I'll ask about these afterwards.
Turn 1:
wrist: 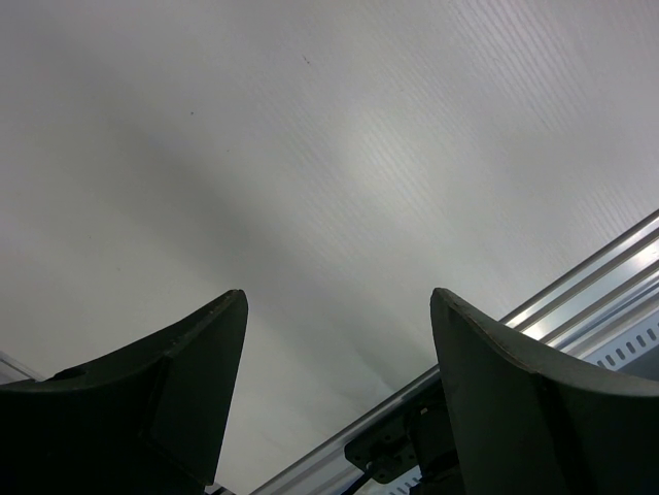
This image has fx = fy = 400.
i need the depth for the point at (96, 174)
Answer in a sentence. The point at (96, 174) sits about 28.6 centimetres away.
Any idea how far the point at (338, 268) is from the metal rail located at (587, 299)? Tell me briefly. About 23.1 centimetres apart.
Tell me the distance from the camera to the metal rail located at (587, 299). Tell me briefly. Maybe 36.2 centimetres.
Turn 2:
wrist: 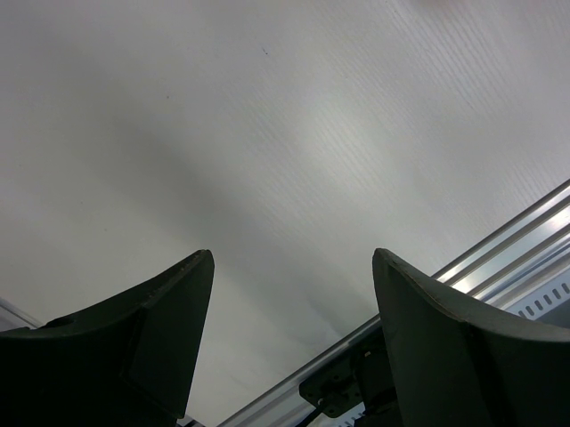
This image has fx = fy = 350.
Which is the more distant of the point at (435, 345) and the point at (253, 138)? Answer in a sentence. The point at (253, 138), it's more distant.
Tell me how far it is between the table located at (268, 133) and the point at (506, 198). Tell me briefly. roughly 23.8 centimetres
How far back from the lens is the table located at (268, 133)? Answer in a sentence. It's about 29.6 centimetres away.
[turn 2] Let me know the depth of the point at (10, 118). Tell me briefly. 27.8 centimetres or so.
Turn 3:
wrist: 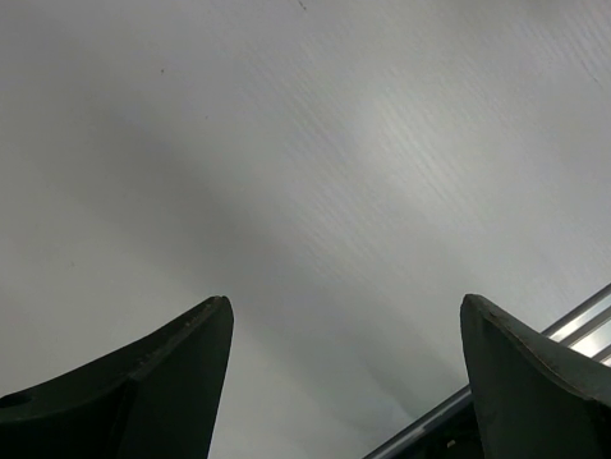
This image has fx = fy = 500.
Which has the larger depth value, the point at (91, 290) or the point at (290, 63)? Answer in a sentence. It's the point at (91, 290).
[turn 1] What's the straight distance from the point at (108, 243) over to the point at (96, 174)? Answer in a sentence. They're about 5.4 centimetres apart.
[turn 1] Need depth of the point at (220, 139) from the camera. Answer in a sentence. Its depth is about 28.2 centimetres.
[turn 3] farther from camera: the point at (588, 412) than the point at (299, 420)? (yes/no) No.
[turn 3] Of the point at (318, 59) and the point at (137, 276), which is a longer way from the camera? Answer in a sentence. That's the point at (137, 276).
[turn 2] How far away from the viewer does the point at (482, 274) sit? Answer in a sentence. It's 36.8 centimetres away.
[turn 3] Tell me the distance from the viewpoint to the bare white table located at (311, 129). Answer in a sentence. I'd estimate 29.8 centimetres.
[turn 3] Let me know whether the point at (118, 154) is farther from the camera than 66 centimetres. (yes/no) No.
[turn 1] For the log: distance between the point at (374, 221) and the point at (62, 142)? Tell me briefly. Roughly 23.0 centimetres in a straight line.
